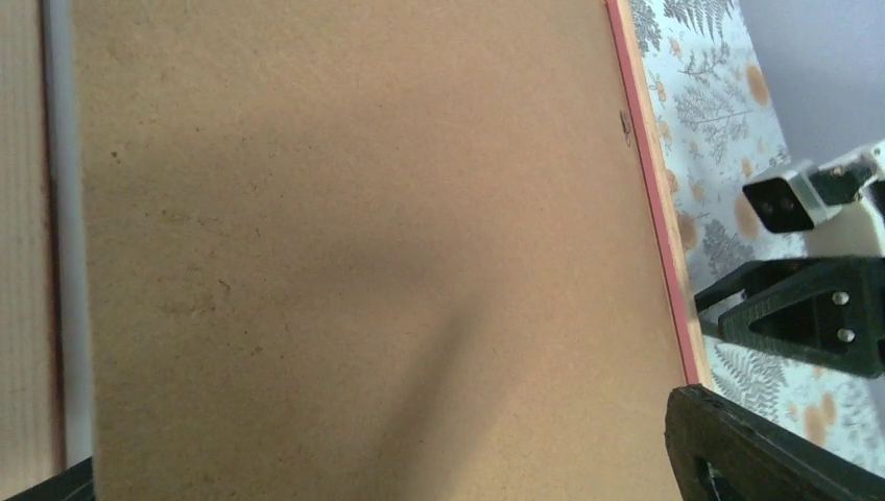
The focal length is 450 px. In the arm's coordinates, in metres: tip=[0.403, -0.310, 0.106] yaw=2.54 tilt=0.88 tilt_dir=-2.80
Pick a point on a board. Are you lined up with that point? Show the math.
Board: pixel (376, 296)
Spot straight below the gripper: (325, 391)
Error right in the picture ≈ 0.018 m
Error up in the picture ≈ 0.034 m
Picture right, in the arm's axes = (cos(yaw), sin(yaw)) = (cos(2.54), sin(2.54)) = (-0.824, 0.566)
Picture up, in the arm's axes = (-sin(yaw), cos(yaw)) = (-0.566, -0.824)
Move = error right × picture right + error up × picture up = 0.018 × (-0.824, 0.566) + 0.034 × (-0.566, -0.824) = (-0.034, -0.018) m
Target = tip + move = (0.403, -0.310) + (-0.034, -0.018) = (0.369, -0.328) m
Distance to move = √((-0.034)² + (-0.018)²) = 0.038 m
Lined up (within 0.02 m)? 0.038 ≥ 0.02, so no
